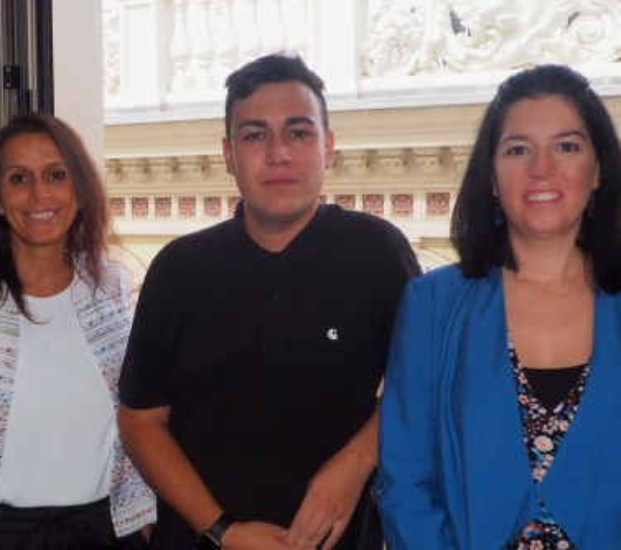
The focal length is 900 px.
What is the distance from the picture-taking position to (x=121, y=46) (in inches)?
431

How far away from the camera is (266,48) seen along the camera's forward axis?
9343 mm

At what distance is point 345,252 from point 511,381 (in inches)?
12.8

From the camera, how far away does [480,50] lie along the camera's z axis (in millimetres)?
10270

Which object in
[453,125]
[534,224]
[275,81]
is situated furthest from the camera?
[453,125]

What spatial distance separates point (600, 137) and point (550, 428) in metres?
0.35

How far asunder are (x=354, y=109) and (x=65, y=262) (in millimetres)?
9530

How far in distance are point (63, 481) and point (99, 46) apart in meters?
1.10

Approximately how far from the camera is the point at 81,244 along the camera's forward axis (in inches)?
56.5

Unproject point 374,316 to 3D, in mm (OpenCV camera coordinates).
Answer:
(88, 58, 1237)

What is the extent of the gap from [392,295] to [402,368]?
18 centimetres

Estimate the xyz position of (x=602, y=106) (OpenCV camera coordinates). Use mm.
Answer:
(342, -198, 1064)

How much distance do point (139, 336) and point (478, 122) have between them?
55 centimetres

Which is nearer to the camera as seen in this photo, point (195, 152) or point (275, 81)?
point (275, 81)

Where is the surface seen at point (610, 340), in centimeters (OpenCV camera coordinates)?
(34, 7, 103)

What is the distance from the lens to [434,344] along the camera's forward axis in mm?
1086

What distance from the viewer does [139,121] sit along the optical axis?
11.7m

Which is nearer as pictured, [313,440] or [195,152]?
[313,440]

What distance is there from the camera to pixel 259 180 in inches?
48.2

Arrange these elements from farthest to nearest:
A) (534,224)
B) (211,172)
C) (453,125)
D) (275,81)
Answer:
(211,172), (453,125), (275,81), (534,224)

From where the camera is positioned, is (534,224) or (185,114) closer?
(534,224)

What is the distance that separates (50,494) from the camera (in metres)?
1.32

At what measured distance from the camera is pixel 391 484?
1061 millimetres
